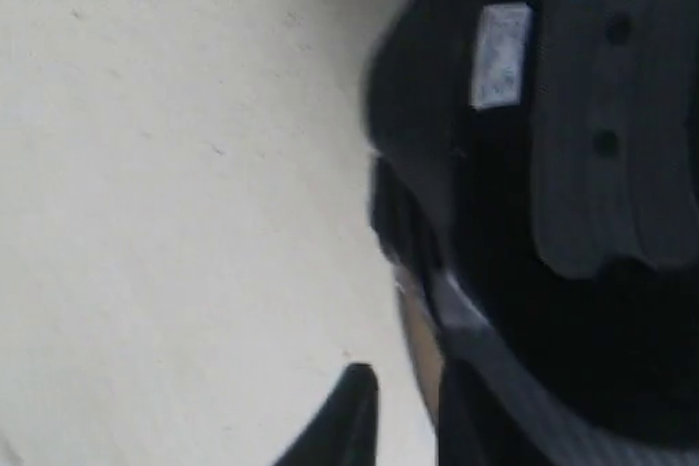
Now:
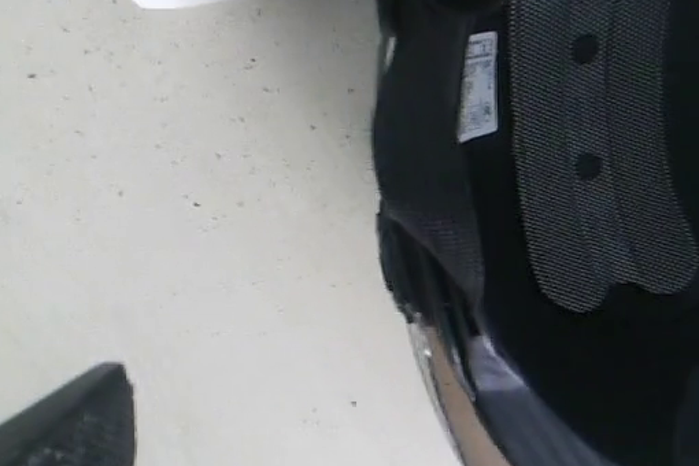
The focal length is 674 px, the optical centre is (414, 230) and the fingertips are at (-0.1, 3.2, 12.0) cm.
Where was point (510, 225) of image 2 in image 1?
[519, 192]
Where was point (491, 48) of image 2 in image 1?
[522, 20]
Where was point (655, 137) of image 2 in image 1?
[677, 125]
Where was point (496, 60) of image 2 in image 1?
[526, 34]
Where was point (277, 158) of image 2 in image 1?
[303, 114]
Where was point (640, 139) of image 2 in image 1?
[661, 124]
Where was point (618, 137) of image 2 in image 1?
[639, 120]
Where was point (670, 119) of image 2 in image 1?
[694, 110]
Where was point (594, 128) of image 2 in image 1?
[617, 108]
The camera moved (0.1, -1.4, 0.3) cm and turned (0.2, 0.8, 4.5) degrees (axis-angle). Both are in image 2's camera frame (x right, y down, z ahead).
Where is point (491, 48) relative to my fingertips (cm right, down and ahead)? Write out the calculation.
In image 1: (522, 20)
Lens distortion: small
With the camera's turn undone = (522, 20) rotated by (-0.2, -0.8, -4.5) degrees = (496, 16)
Shift in y = 16 - 48 = -32 px
Pixels from centre = 16 - 230 = -214 px
Depth = (focal length × move down - pixels from centre × move ahead) / shift = (674 × (-1.4) - (-214) × 0.3) / (-32) = (-943.6 - (-64.2)) / (-32) = -879.4 / (-32) = 27.5 cm
Right of the camera = (x - centre x) × depth / focal length = (491 - 414) × 27.5 / 674 = 3.1 cm
Down from the camera = (y - centre y) × depth / focal length = (48 - 230) × 27.5 / 674 = -7.4 cm
From the fingertips = (right, down, depth) - fingertips = (3.1, -7.4, 27.5) - (-0.1, 3.2, 12.0) = (3.2, -10.6, 15.5) cm
Between the fingers? no
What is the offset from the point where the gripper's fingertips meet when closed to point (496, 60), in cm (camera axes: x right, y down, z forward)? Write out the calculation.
In image 1: (526, 34)
Lens distortion: small
With the camera's turn undone = (526, 34) rotated by (-0.2, -0.8, -4.5) degrees = (501, 29)
Shift in y = 29 - 60 = -31 px
Pixels from centre = 29 - 230 = -201 px
Depth = (focal length × move down - pixels from centre × move ahead) / shift = (674 × (-1.4) - (-201) × 0.3) / (-31) = (-943.6 - (-60.3)) / (-31) = -883.3 / (-31) = 28.5 cm
Right of the camera = (x - centre x) × depth / focal length = (496 - 414) × 28.5 / 674 = 3.5 cm
Down from the camera = (y - centre y) × depth / focal length = (60 - 230) × 28.5 / 674 = -7.2 cm
From the fingertips = (right, down, depth) - fingertips = (3.5, -7.2, 28.5) - (-0.1, 3.2, 12.0) = (3.6, -10.4, 16.5) cm
Between the fingers? no
